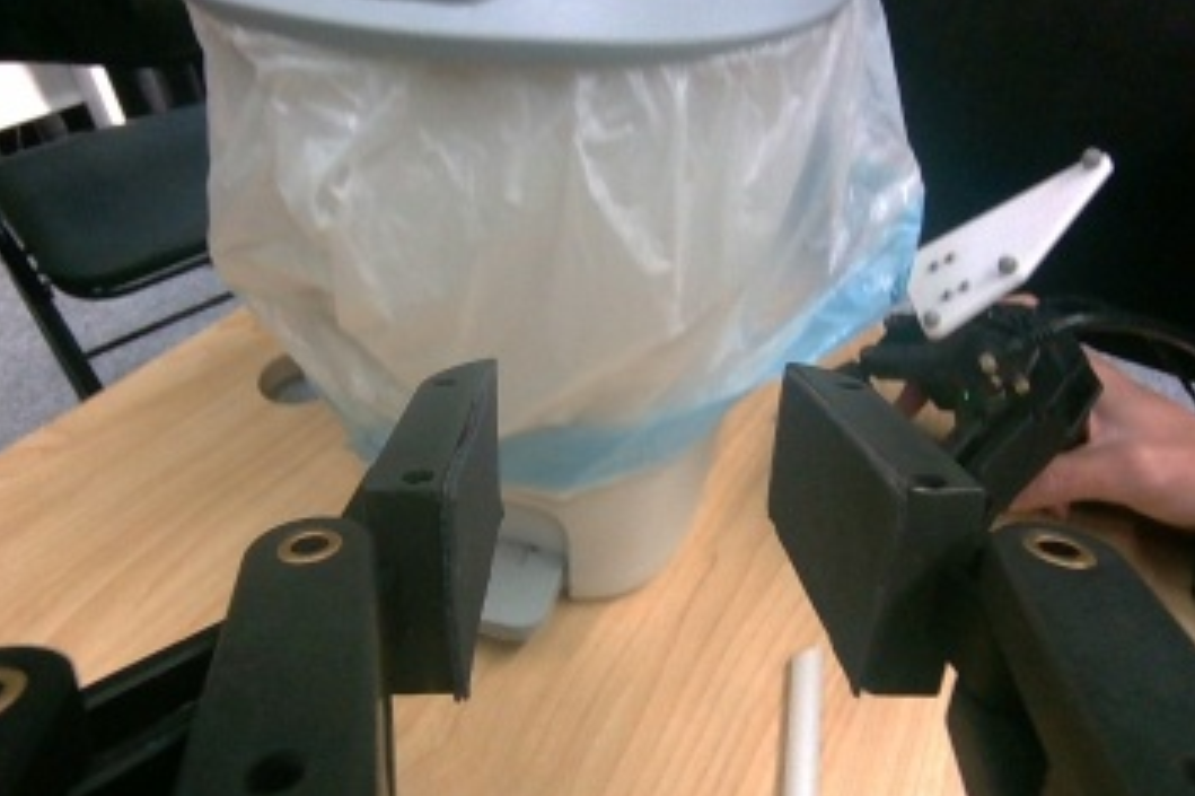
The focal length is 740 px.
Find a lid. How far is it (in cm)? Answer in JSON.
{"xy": [634, 32], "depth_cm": 15.2}
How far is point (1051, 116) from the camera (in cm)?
100.3
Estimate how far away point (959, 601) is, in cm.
7.7
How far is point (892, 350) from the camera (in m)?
0.376
